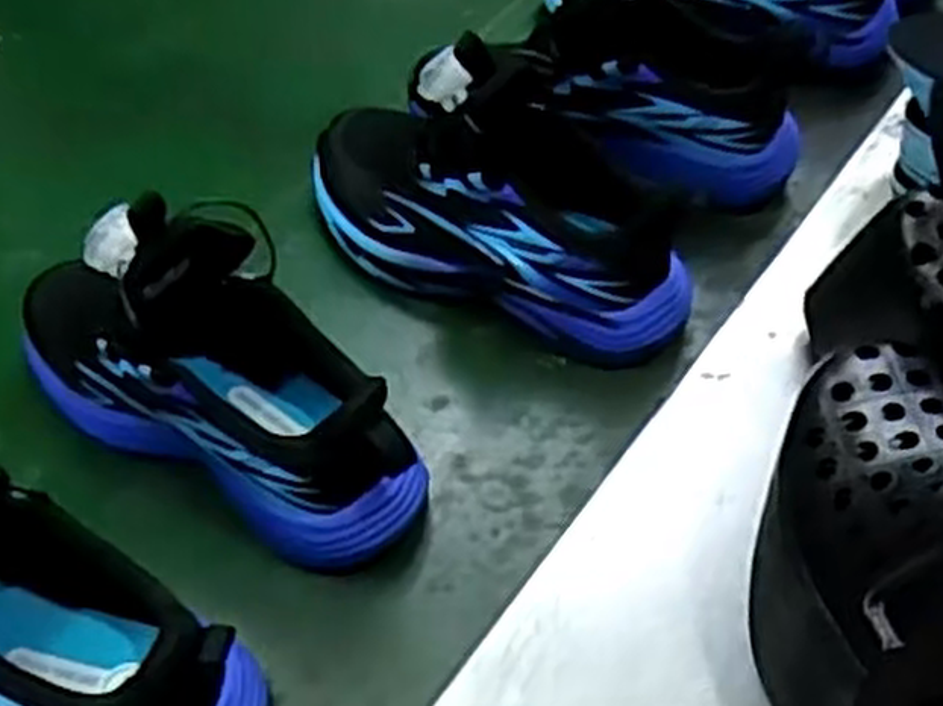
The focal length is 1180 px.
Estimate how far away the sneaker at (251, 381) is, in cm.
48.3
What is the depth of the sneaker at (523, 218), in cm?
55.5
